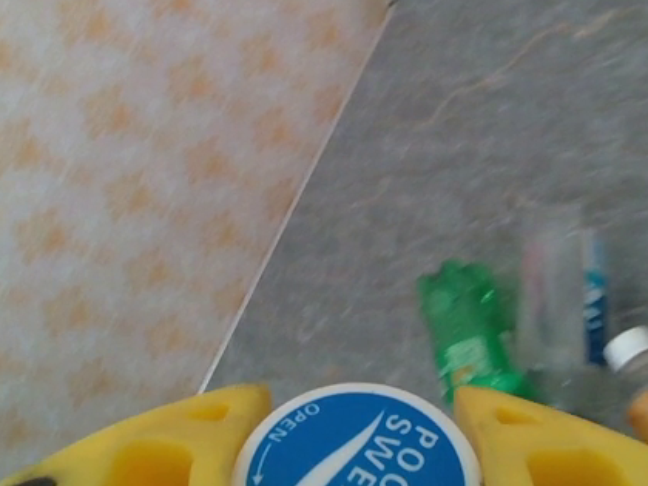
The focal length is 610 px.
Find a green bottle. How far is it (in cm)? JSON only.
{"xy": [462, 304], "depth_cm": 45.0}
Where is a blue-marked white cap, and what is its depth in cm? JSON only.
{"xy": [355, 474], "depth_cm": 6.9}
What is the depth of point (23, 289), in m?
0.617
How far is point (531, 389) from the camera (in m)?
0.405
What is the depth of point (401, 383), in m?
0.518
